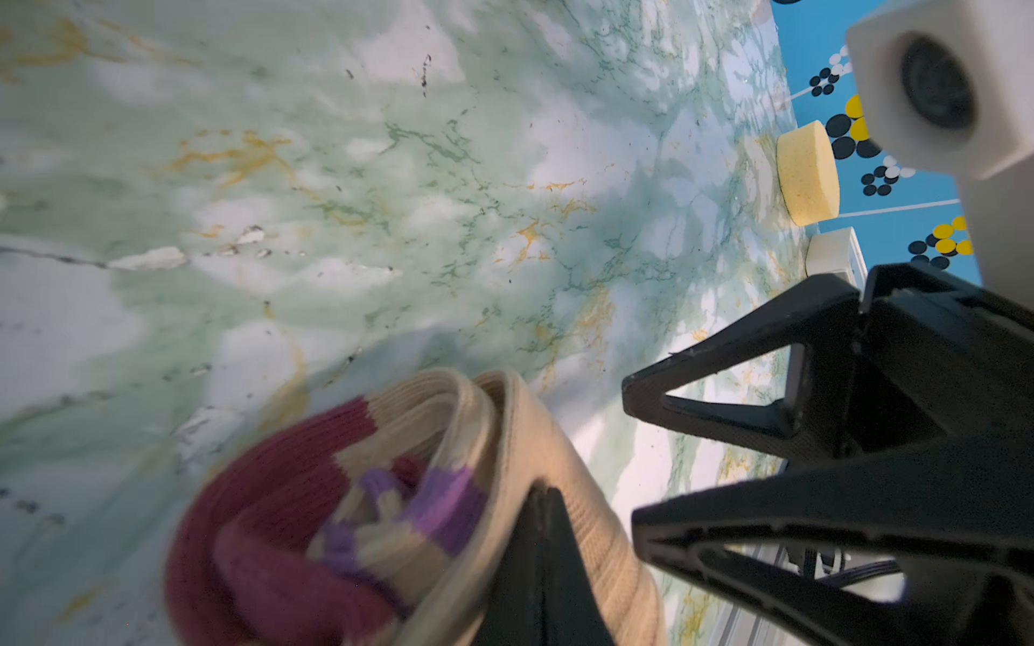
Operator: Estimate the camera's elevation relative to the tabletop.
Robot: The camera is at 10.7 centimetres.
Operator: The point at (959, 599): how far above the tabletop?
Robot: It's 10.1 centimetres up.
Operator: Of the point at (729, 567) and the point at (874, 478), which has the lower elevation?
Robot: The point at (729, 567) is lower.
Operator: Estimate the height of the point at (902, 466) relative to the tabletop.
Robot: It's 9.8 centimetres up.
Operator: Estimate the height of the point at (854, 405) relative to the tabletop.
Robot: Its height is 8.2 centimetres.
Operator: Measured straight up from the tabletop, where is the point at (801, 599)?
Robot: It's 7.7 centimetres up.
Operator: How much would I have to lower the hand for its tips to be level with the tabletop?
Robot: The tips are 3.0 centimetres up.
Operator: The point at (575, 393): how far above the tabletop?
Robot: It's 0.0 centimetres up.
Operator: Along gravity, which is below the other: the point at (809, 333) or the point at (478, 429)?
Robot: It's the point at (478, 429).
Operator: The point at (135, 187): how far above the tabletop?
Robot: Its height is 0.0 centimetres.
